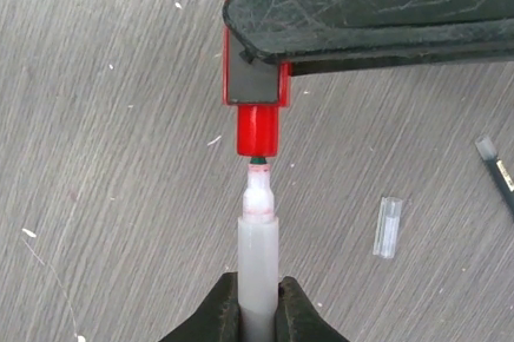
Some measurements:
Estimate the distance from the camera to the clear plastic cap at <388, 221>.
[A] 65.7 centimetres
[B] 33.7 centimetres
[B] 33.7 centimetres
